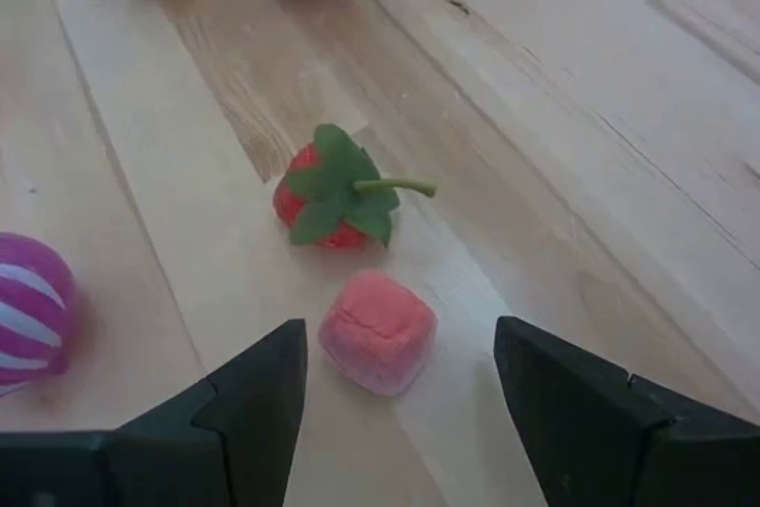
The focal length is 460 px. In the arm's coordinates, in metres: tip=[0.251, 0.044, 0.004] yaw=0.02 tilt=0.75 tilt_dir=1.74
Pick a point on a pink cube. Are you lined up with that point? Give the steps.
Pink cube: at (377, 328)
Spot straight below the gripper: (404, 336)
Gap right in the picture ≈ -0.006 m
Gap up in the picture ≈ 0.002 m
Picture right, in the arm's axes = (cos(yaw), sin(yaw)) = (cos(0.02), sin(0.02)) = (1.000, 0.020)
Picture up, in the arm's axes = (-sin(yaw), cos(yaw)) = (-0.020, 1.000)
Move = gap right * picture right + gap up * picture up = -0.006 * (1.000, 0.020) + 0.002 * (-0.020, 1.000) = (-0.006, 0.002) m
Goal = tip + move = (0.251, 0.044) + (-0.006, 0.002) = (0.245, 0.046) m
Length of the move = sqrt((-0.006)^2 + 0.002^2) = 0.006 m
Lined up (within 0.02 m)? 0.006 < 0.02, so yes
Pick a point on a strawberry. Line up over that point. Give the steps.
Strawberry: at (330, 190)
Spot straight below the gripper: (404, 336)
Gap right in the picture ≈ -0.018 m
Gap up in the picture ≈ 0.039 m
Picture right, in the arm's axes = (cos(yaw), sin(yaw)) = (cos(0.02), sin(0.02)) = (1.000, 0.020)
Picture up, in the arm's axes = (-sin(yaw), cos(yaw)) = (-0.020, 1.000)
Move = gap right * picture right + gap up * picture up = -0.018 * (1.000, 0.020) + 0.039 * (-0.020, 1.000) = (-0.019, 0.039) m
Goal = tip + move = (0.251, 0.044) + (-0.019, 0.039) = (0.232, 0.083) m
Length of the move = sqrt((-0.019)^2 + 0.039^2) = 0.043 m
Lined up before moving (within 0.02 m)? 0.043 >= 0.02, so no
